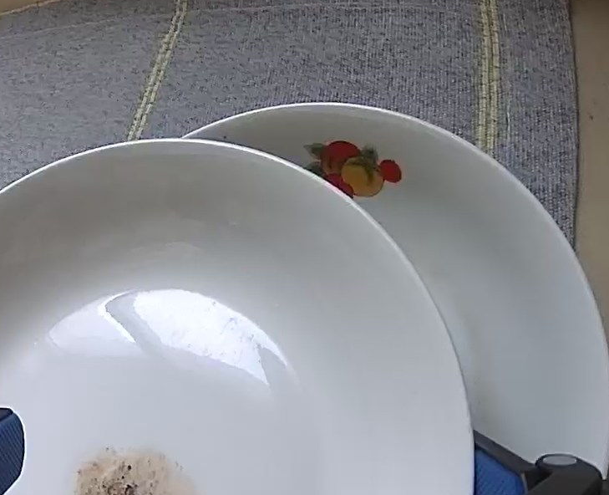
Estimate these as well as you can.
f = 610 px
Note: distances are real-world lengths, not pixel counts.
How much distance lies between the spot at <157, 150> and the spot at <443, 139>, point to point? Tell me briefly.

0.078 meters

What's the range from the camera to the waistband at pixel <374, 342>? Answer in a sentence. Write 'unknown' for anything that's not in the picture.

unknown

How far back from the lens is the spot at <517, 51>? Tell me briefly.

Approximately 0.219 meters.

